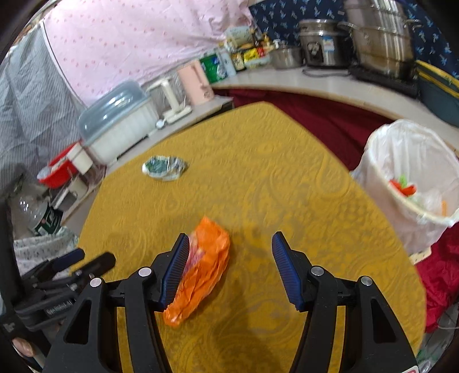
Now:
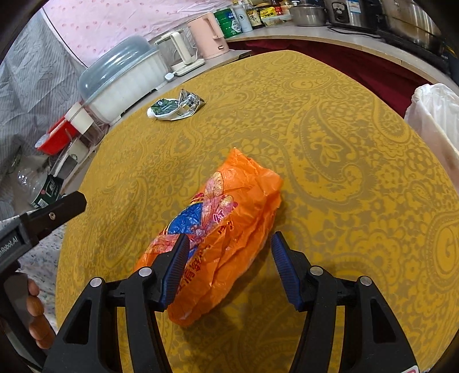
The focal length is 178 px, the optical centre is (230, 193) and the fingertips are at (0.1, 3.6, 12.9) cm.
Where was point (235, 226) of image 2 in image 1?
[203, 267]
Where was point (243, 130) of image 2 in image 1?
[214, 197]
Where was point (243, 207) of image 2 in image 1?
[208, 255]
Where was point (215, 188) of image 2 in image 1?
[193, 241]
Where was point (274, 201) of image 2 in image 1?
[223, 254]
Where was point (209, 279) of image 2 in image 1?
[188, 297]
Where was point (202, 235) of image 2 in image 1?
[185, 272]
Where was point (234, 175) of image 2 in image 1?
[204, 234]
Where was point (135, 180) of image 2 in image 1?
[136, 228]
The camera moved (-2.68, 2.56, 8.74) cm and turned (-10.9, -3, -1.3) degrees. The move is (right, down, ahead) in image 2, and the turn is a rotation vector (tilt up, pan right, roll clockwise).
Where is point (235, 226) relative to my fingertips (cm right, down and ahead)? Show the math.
Same point in image 1: (203, 267)
Lens distortion: too large to triangulate
Estimated depth ≈ 12.4 cm
Right of the camera = (x - centre x) · depth / focal length = (235 - 230) · 12.4 / 178 = 0.3 cm
Down from the camera = (y - centre y) · depth / focal length = (226 - 193) · 12.4 / 178 = 2.3 cm
Offset = (right, down, depth) - fingertips = (0.3, 2.3, 12.4) - (0.1, 3.6, 12.9) = (0.2, -1.3, -0.5) cm
Between the fingers? maybe
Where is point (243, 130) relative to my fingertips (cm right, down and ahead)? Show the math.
Same point in image 1: (214, 197)
Lens distortion: too large to triangulate
Estimated depth ≈ 20.7 cm
Right of the camera ≈ 1.5 cm
Down from the camera ≈ -7.6 cm
Offset = (right, down, depth) - fingertips = (1.5, -7.6, 20.7) - (0.1, 3.6, 12.9) = (1.4, -11.2, 7.8) cm
Between the fingers? no
